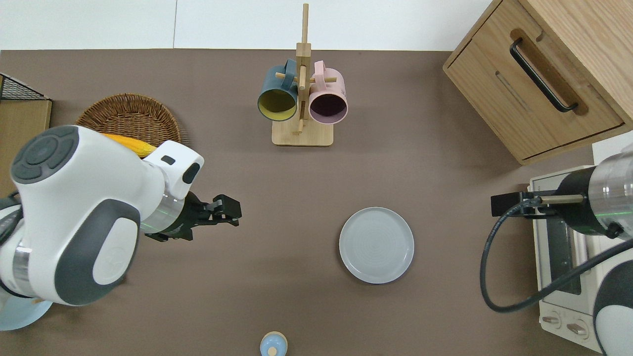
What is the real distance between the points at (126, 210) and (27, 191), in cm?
8.4
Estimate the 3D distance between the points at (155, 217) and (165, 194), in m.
0.03
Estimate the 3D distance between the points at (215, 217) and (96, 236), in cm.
24.5
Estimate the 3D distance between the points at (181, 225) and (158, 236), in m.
0.10
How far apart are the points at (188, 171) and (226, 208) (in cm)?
10.1
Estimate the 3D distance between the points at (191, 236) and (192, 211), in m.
0.15
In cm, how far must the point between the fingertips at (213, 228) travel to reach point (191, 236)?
4.3
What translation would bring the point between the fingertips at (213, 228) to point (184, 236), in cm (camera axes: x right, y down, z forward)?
-4.4, 1.1, -2.6
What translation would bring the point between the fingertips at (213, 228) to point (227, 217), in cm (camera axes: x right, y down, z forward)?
4.1, -2.7, -5.5
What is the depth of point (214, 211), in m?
0.57
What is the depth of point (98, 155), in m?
0.34
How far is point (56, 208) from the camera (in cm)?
31.6
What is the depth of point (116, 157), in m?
0.36
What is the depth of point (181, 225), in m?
0.49
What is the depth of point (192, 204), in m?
0.51
